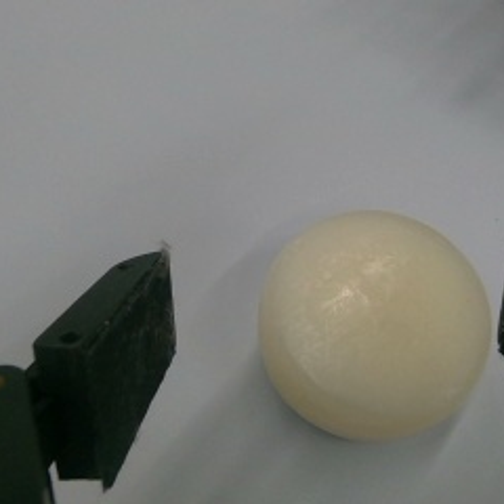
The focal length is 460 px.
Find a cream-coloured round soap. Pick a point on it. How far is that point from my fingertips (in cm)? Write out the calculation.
Where the fingertips would meet: at (328, 282), depth ≈ 11.4 cm
Cream-coloured round soap: at (376, 320), depth ≈ 12.2 cm
Ahead = object depth - fingertip depth = 12.2 - 11.4 = 0.8 cm
Right of the fingertips ≈ 1.4 cm
Down from the fingertips ≈ 1.1 cm
Distance = √(ahead² + right² + down²) = √(0.8² + 1.4² + 1.1²) = 2.0 cm
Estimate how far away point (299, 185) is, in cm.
18.8
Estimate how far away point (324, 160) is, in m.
0.195
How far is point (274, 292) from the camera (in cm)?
12.9
